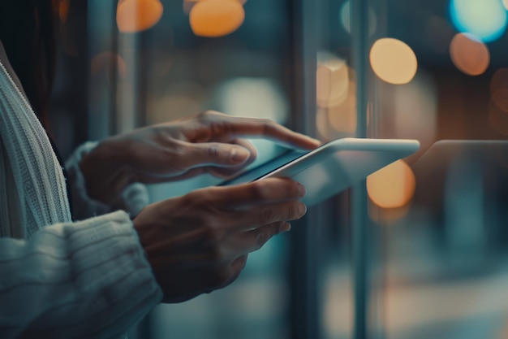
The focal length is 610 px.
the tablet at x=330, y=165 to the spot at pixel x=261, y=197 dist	6.0 cm
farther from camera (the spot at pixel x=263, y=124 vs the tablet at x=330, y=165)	the spot at pixel x=263, y=124
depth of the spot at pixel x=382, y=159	47.7 cm
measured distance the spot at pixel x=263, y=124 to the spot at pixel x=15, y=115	24.7 cm
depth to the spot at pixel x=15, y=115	46.2 cm
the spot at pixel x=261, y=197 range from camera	45.2 cm
